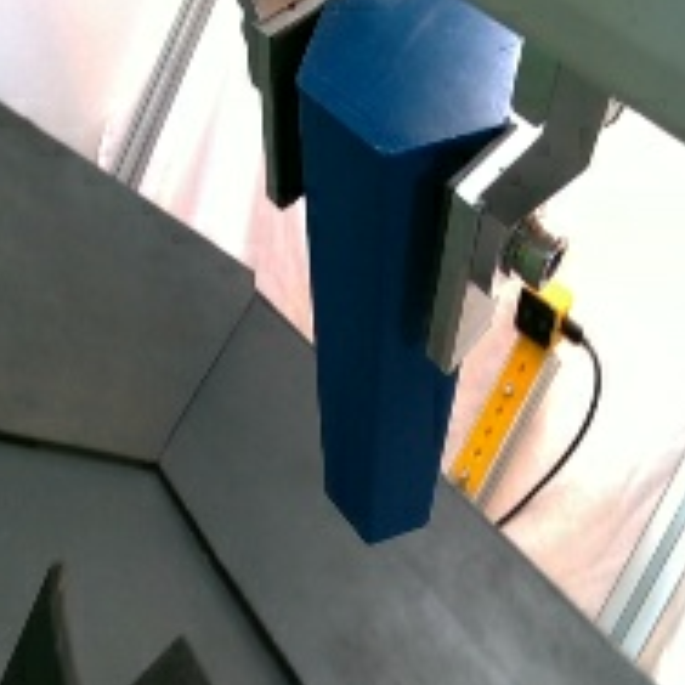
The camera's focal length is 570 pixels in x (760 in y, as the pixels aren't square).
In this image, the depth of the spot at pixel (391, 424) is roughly 16.7 centimetres.
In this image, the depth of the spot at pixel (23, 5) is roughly 91.5 centimetres.
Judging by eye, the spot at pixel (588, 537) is 55.7 centimetres from the camera.
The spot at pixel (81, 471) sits 47.3 centimetres from the camera.
